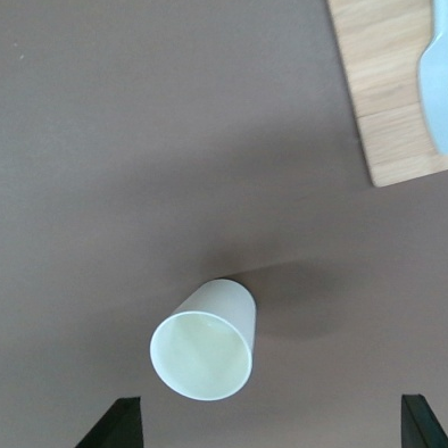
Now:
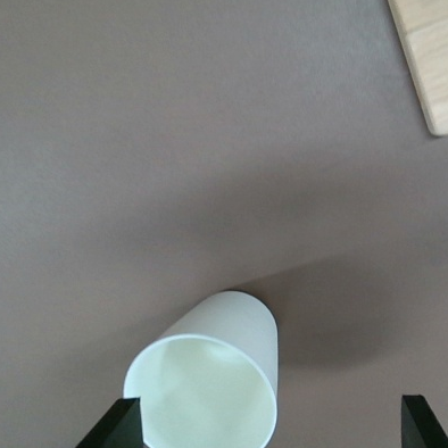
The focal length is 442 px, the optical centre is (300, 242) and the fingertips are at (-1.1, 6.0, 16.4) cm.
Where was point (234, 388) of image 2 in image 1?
[222, 348]
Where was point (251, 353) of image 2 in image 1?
[236, 324]
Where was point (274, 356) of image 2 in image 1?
[252, 326]
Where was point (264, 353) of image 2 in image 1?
[245, 324]
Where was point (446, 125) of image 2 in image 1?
[381, 180]
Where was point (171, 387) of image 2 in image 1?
[179, 347]
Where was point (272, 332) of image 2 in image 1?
[251, 310]
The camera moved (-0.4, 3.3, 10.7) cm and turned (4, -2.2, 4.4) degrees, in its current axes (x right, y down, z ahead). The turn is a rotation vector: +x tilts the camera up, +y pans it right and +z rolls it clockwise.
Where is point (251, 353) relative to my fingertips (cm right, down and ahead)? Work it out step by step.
Match in image 1: (236, 324)
Lens distortion: small, but the point shifts too little to triangulate reliably
Estimated depth ≈ 21.0 cm
Right of the camera = (x - centre x) · depth / focal length = (251 - 300) · 21.0 / 442 = -2.3 cm
Down from the camera = (y - centre y) · depth / focal length = (353 - 242) · 21.0 / 442 = 5.3 cm
Offset = (right, down, depth) - fingertips = (-2.3, 5.3, 21.0) - (-1.1, 6.0, 16.4) = (-1.2, -0.7, 4.6) cm
Between the fingers? no
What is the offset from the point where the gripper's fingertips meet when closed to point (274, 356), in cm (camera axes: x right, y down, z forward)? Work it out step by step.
Match in image 1: (252, 326)
Lens distortion: small
With the camera's turn undone = (252, 326) rotated by (-4, 2.2, -4.4) degrees = (276, 361)
Shift in y = 361 - 356 = 5 px, too small to triangulate
Estimated depth ≈ 23.8 cm
Right of the camera = (x - centre x) · depth / focal length = (274 - 300) · 23.8 / 442 = -1.4 cm
Down from the camera = (y - centre y) · depth / focal length = (356 - 242) · 23.8 / 442 = 6.1 cm
Offset = (right, down, depth) - fingertips = (-1.4, 6.1, 23.8) - (-1.1, 6.0, 16.4) = (-0.3, 0.1, 7.4) cm
Between the fingers? no
